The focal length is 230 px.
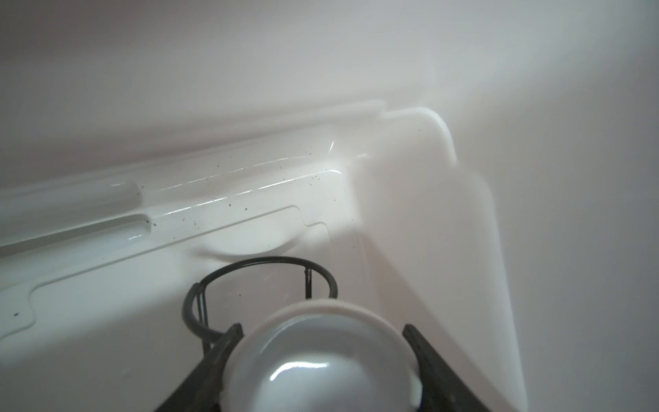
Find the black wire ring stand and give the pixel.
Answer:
(263, 262)

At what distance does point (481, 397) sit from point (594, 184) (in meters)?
0.130

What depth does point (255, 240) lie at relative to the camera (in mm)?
182

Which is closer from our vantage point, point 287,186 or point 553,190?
point 553,190

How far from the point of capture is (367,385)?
0.253 feet

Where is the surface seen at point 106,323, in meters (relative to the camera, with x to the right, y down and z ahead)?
(-0.138, 0.071, 0.149)

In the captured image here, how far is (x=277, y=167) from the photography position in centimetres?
18.6

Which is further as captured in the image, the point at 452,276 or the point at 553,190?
the point at 452,276

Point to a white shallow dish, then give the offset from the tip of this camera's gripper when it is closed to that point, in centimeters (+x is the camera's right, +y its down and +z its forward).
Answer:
(321, 359), offset (0.1, -0.2, -1.7)

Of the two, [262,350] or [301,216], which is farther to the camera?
[301,216]

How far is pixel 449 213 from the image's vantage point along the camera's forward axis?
0.128 meters

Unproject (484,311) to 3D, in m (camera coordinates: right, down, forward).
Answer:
(0.089, 0.054, 0.126)

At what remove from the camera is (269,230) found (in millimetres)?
186

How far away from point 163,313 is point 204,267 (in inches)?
1.50

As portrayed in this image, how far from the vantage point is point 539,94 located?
0.079 meters

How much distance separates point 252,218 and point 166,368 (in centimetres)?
11.4

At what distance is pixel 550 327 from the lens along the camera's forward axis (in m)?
0.101

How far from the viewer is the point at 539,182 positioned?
0.296ft

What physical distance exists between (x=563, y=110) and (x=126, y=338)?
0.820 feet
